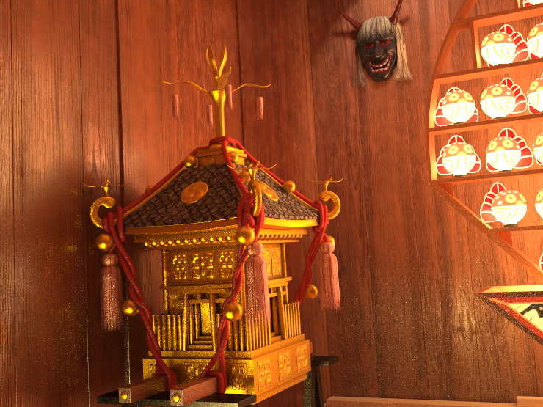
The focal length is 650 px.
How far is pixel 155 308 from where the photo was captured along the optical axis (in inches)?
89.1

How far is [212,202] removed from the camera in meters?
1.90

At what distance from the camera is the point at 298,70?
11.4 feet

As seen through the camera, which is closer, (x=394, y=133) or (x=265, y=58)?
(x=265, y=58)

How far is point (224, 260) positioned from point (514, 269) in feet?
5.77

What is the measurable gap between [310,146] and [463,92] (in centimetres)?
109

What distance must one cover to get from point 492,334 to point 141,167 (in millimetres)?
1927

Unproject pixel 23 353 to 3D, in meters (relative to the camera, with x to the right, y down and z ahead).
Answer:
(-0.65, 0.39, 1.77)

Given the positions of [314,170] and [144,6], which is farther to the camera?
[314,170]

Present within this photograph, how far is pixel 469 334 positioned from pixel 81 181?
6.84 ft

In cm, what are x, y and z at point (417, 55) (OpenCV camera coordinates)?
(77, -78, 337)

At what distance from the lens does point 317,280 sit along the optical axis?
11.4 ft

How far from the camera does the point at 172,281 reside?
203cm

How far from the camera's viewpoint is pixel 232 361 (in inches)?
73.1

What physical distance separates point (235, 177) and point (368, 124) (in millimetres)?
1729

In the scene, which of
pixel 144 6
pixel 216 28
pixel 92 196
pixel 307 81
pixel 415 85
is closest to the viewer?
pixel 92 196

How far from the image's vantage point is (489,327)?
314 cm

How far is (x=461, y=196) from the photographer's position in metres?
3.23

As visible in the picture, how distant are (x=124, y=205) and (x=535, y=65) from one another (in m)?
1.69

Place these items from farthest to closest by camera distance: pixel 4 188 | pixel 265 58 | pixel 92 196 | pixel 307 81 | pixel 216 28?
pixel 307 81 → pixel 265 58 → pixel 216 28 → pixel 92 196 → pixel 4 188

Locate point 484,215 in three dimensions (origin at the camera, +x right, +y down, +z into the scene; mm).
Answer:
(882, 52, 2635)

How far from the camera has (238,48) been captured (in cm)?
292
